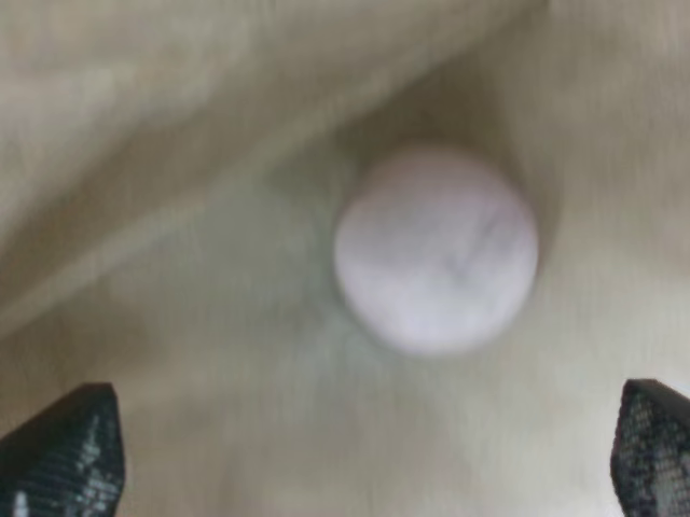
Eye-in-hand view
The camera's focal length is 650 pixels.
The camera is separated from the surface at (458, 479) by 225 mm.
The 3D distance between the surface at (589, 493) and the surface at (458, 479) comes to 42 mm.
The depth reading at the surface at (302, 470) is 233 mm.
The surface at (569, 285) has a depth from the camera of 224 mm.
